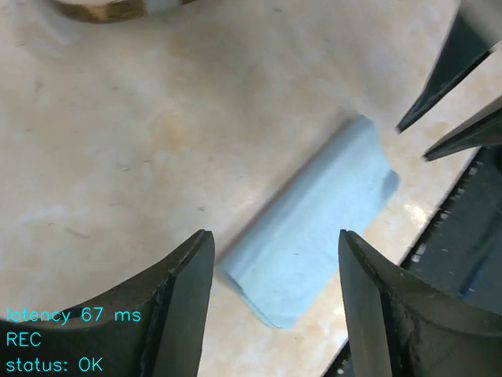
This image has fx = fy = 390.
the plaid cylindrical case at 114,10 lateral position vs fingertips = left: 6.4 centimeters
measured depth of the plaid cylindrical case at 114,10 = 15.2 centimeters
